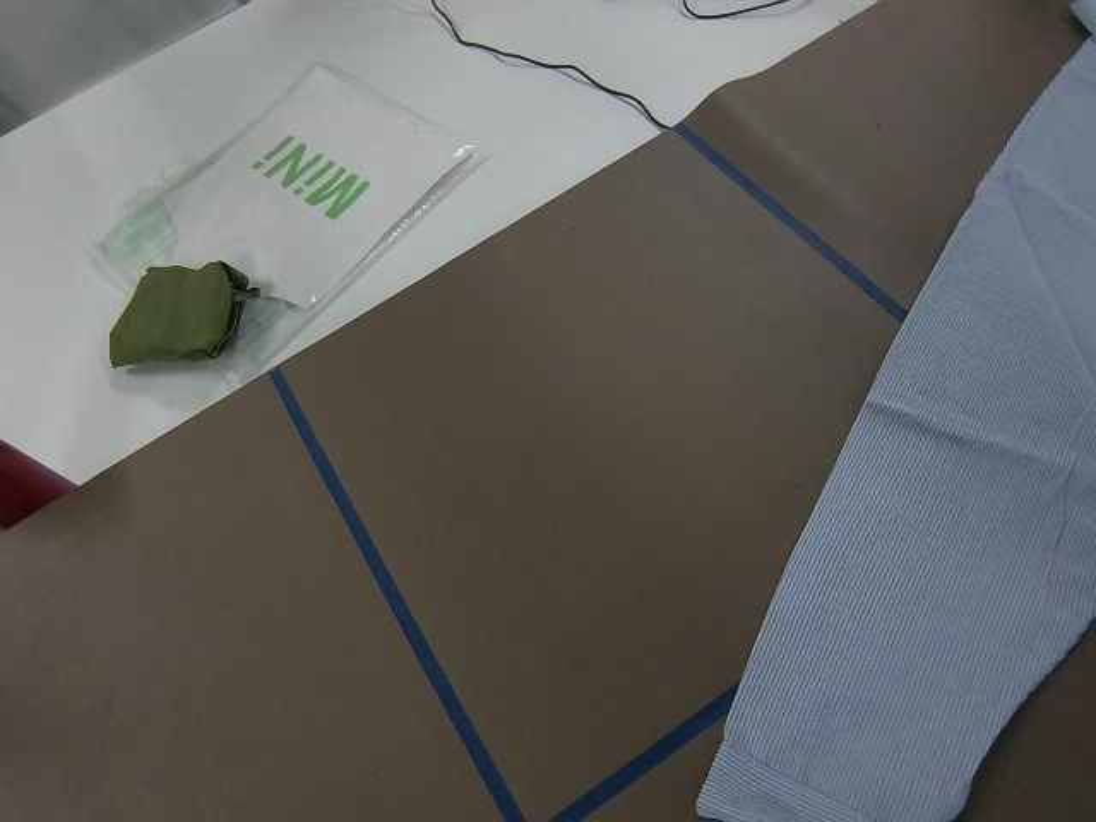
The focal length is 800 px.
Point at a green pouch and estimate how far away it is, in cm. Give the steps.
Location: (180, 315)
Edge pixels: (118, 319), (242, 306)
Size in the image = √((242 - 118)² + (319 - 306)²) = 125 px
Real size ≈ 13.0 cm
Distance = focal length × real size / size in the image = 800 × 13.0 / 125 = 83.2 cm
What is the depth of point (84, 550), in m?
0.590
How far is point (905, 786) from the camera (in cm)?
42.2
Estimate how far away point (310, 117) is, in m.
0.949
